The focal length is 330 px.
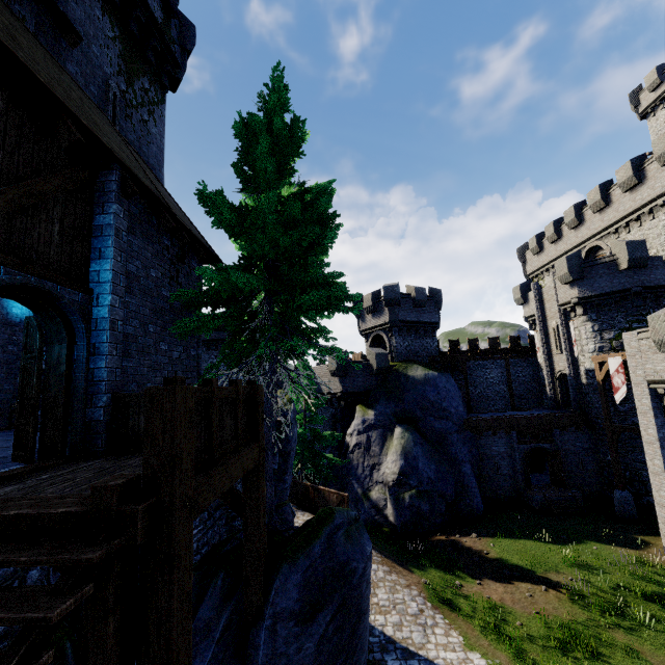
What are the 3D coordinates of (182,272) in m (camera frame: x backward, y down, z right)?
(-10.51, -1.89, -4.74)

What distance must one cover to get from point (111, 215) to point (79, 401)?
3.72 meters

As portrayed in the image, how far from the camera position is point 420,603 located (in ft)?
43.7

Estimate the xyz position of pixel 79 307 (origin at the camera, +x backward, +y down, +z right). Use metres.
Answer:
(-6.18, -0.47, -4.70)

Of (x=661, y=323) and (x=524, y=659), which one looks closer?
(x=524, y=659)

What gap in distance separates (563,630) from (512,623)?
1636 mm

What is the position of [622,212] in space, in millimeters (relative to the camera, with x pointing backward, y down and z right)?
(-25031, -9035, 21863)

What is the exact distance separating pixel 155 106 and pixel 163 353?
13.0 meters

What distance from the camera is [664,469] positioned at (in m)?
16.4

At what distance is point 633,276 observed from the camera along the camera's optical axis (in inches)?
883

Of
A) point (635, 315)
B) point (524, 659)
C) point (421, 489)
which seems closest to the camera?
point (524, 659)

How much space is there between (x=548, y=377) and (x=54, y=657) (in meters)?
33.0

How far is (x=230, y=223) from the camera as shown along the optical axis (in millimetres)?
9422

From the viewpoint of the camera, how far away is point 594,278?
2394 centimetres

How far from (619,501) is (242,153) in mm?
27553

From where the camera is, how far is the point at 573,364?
84.7 feet

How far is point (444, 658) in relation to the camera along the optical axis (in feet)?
35.8

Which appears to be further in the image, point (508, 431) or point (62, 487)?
point (508, 431)

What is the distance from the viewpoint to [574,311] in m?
25.6

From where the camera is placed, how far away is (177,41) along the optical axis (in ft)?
54.3

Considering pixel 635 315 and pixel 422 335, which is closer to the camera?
pixel 635 315

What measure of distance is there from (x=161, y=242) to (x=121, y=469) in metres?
6.62

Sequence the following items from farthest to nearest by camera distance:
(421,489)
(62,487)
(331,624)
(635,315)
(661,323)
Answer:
(635,315) → (421,489) → (661,323) → (331,624) → (62,487)
